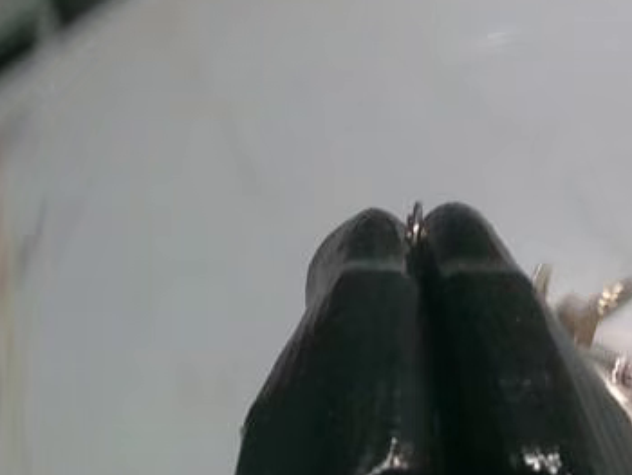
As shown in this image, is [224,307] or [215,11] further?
[215,11]

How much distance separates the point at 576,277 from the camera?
0.847ft

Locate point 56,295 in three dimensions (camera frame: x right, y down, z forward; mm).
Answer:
(-99, 22, 286)

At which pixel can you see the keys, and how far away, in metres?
(600,315), 0.245 metres

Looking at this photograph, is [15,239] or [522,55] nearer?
[15,239]

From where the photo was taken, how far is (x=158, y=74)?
0.395 meters

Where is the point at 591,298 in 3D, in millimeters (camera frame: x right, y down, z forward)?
(95, 21, 250)

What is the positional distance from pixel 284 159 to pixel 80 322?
0.112m

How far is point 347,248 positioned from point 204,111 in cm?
29.2

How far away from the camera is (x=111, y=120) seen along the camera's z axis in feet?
1.207

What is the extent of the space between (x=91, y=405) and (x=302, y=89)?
190mm

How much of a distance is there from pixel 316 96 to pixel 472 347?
1.005 feet

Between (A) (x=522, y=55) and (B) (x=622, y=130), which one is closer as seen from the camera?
(B) (x=622, y=130)

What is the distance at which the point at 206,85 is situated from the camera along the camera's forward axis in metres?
0.382

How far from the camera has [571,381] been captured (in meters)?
0.064

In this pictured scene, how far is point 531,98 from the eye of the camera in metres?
0.341

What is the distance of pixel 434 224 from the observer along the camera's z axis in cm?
9.1

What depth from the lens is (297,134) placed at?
1.120 feet
